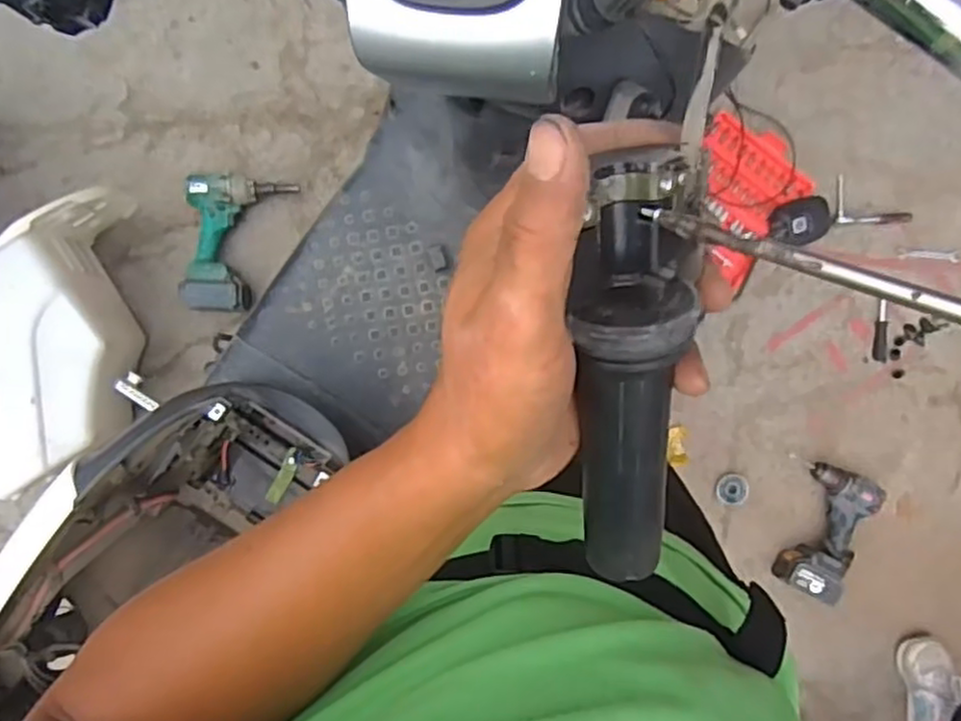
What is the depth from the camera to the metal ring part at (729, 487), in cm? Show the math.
Edges: (714, 489), (749, 489)
Physical span parallel to the image plane ~ 6.8 cm
Apparent span = 749 - 714 = 35 px
Focal length ~ 700 px
Distance from the camera = focal length * physical span / apparent span = 700 * 6.8 / 35 = 136.0 cm
